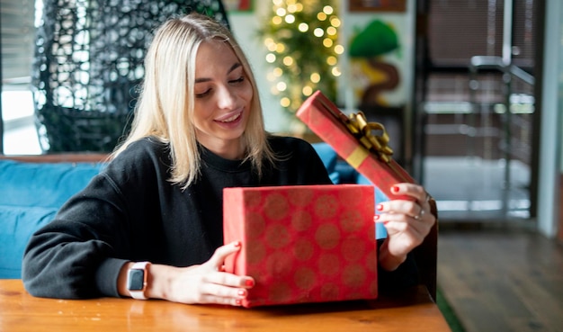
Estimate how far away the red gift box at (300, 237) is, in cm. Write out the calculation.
Edges: (223, 242), (376, 242)
Physical span ~ 23.0 cm
Apparent span = 376 - 223 = 153 px
Focal length ~ 730 px
Depth = focal length * physical span / apparent span = 730 * 23.0 / 153 = 109.7 cm
